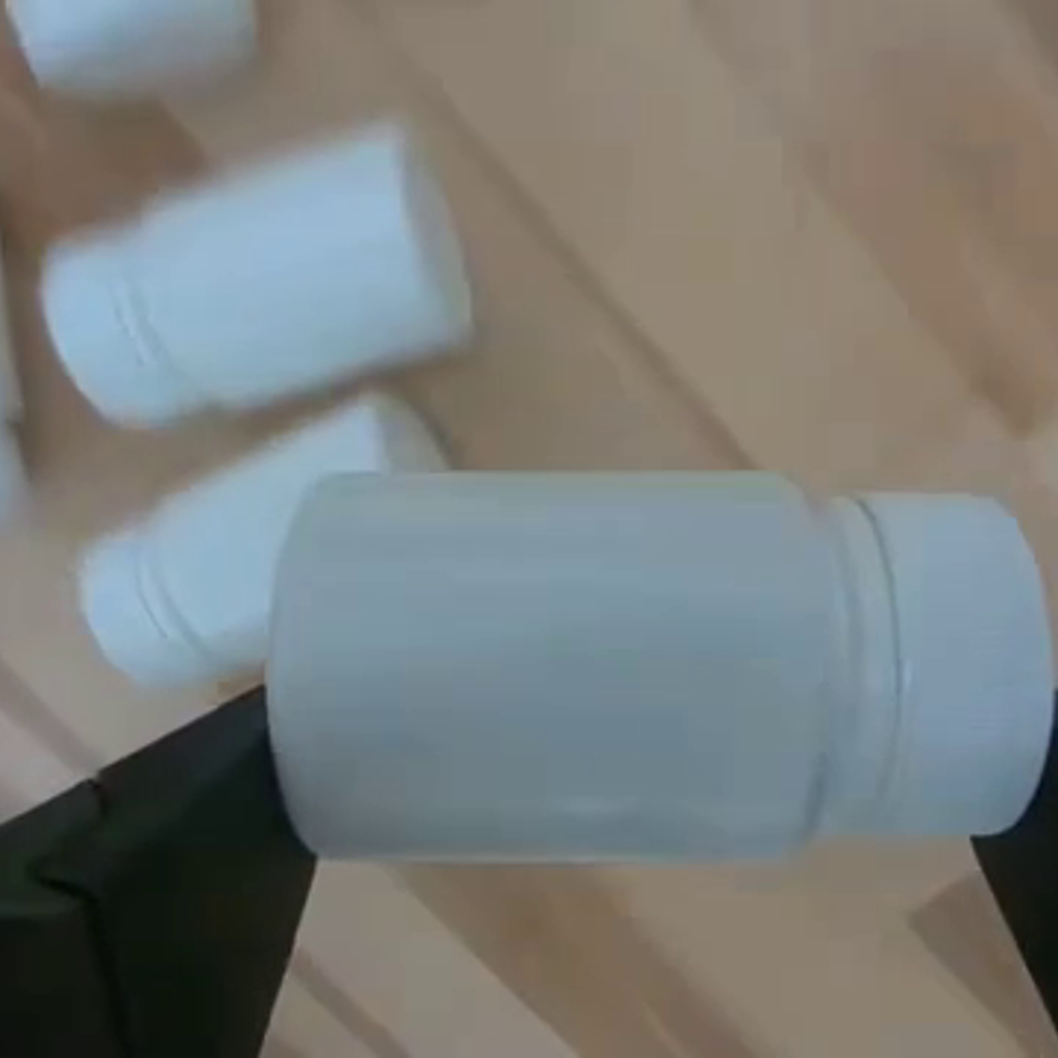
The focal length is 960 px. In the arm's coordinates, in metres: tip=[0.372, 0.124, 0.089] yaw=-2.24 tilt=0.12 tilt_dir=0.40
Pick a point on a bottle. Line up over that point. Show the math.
Bottle: pixel (621, 665)
Where the gripper would land: (643, 696)
Offset right in the image ≈ -0.003 m
Offset up in the image ≈ 0.015 m
Image right, in the arm's axes = (cos(yaw), sin(yaw)) = (cos(-2.24), sin(-2.24)) = (-0.620, -0.784)
Image up, in the arm's axes = (-sin(yaw), cos(yaw)) = (0.784, -0.620)
Move = offset right * image right + offset up * image up = -0.003 * (-0.620, -0.784) + 0.015 * (0.784, -0.620) = (0.014, -0.007) m
Goal = tip + move = (0.372, 0.124) + (0.014, -0.007) = (0.386, 0.117) m
Distance to move = sqrt(0.014^2 + (-0.007)^2) = 0.016 m
Already lined up (within 0.02 m)? 0.016 < 0.02, so yes
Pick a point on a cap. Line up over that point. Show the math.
Cap: pixel (124, 377)
Where the gripper would land: (643, 696)
Offset right in the image ≈ -0.095 m
Offset up in the image ≈ 0.025 m
Image right, in the arm's axes = (cos(yaw), sin(yaw)) = (cos(-2.24), sin(-2.24)) = (-0.620, -0.784)
Image up, in the arm's axes = (-sin(yaw), cos(yaw)) = (0.784, -0.620)
Move = offset right * image right + offset up * image up = -0.095 * (-0.620, -0.784) + 0.025 * (0.784, -0.620) = (0.079, 0.059) m
Goal = tip + move = (0.372, 0.124) + (0.079, 0.059) = (0.451, 0.183) m
Distance to move = sqrt(0.079^2 + 0.059^2) = 0.099 m
Already lined up (within 0.02 m)? 0.099 >= 0.02, so no
